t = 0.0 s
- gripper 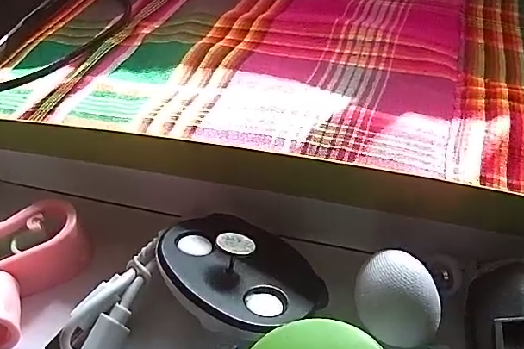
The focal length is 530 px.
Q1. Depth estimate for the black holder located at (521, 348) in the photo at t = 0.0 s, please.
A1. 11.5 cm

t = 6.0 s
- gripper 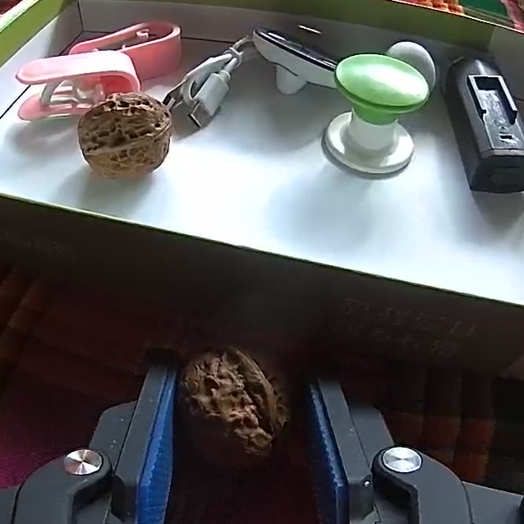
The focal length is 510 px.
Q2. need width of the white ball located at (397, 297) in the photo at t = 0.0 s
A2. 2.1 cm

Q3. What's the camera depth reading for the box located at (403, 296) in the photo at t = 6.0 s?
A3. 10.7 cm

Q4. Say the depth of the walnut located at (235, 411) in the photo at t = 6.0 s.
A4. 10.0 cm

